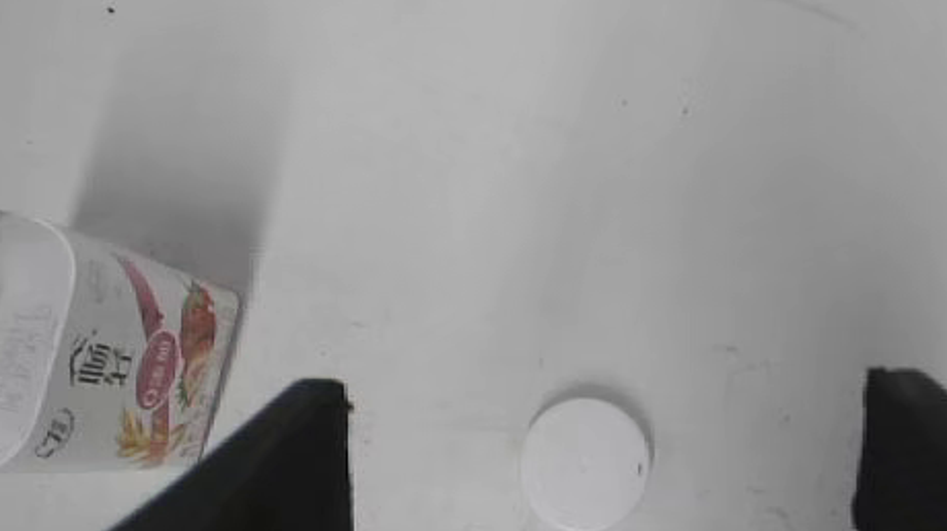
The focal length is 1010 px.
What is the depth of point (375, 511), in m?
0.30
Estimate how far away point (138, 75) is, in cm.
32.9
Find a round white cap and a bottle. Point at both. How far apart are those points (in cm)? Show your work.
Round white cap: pixel (585, 459), depth ~ 30.6 cm
Bottle: pixel (91, 346), depth ~ 23.0 cm
Gap in the image plane ~ 11.7 cm
Depth gap = 30.6 - 23.0 = 7.6 cm
Distance = sqrt(gap in the image plane**2 + depth gap**2) = sqrt(11.7**2 + 7.6**2) = 14.0 cm
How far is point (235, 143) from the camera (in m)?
0.32
